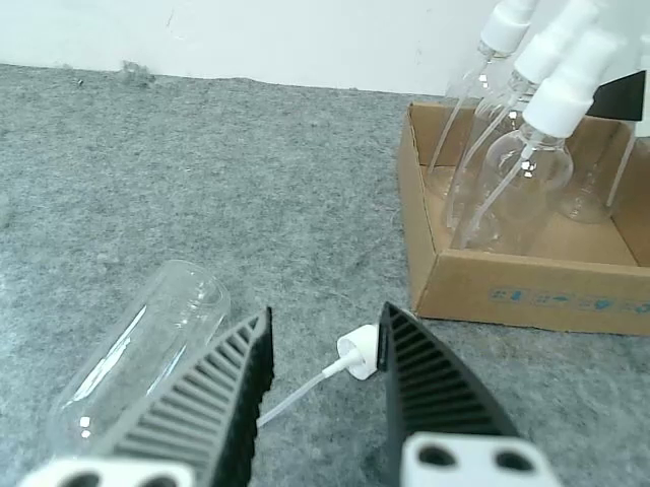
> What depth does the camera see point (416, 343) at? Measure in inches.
4.1 in
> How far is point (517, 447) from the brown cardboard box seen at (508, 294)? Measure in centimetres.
18.3 cm
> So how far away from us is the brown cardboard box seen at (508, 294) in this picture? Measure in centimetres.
24.2 cm
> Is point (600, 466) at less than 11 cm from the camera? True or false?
False
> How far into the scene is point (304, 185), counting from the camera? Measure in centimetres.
35.3 cm
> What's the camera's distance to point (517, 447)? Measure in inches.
2.8 in
